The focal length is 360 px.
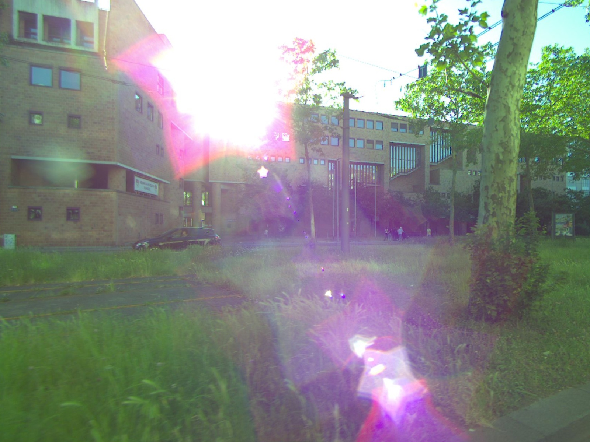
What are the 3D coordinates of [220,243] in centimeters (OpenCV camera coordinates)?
(-319, 94, 1563)

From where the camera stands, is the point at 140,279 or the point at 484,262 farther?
the point at 140,279

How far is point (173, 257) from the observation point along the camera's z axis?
12725 millimetres

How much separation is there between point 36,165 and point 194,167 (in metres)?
25.9

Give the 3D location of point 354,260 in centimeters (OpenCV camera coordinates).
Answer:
(209, 132, 1264)

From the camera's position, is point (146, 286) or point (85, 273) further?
point (85, 273)

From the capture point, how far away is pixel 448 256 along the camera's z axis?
14.9 metres

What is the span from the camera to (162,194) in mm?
41976

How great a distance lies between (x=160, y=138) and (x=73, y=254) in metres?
28.5

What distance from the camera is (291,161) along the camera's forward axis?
191ft

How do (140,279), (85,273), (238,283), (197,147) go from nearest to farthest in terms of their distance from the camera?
(238,283) < (140,279) < (85,273) < (197,147)

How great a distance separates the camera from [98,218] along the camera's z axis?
27.6m

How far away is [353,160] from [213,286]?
5707 cm

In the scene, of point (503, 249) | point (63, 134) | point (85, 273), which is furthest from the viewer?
point (63, 134)

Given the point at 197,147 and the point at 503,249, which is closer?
the point at 503,249

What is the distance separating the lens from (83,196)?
27.3m

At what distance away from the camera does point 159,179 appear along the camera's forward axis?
126ft

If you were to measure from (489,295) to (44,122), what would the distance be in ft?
102

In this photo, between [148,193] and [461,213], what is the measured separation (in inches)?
1693

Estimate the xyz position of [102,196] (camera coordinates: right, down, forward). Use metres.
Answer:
(-14.55, -1.79, 27.74)

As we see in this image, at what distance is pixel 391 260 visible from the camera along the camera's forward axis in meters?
12.8

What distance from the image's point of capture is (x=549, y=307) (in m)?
5.22

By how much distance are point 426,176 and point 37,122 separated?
58.1m
